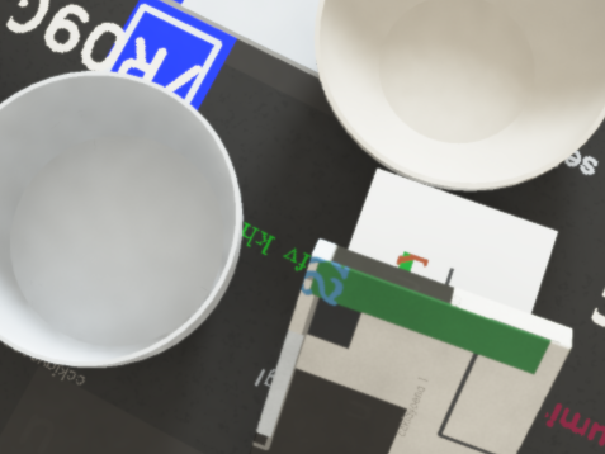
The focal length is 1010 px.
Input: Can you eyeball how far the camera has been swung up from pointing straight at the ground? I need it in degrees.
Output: ~11 deg
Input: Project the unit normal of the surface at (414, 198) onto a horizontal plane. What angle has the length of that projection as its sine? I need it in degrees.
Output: ~0 deg
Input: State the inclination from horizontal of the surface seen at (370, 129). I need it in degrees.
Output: ~47 deg
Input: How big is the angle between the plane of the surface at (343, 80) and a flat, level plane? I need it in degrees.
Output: ~49 deg
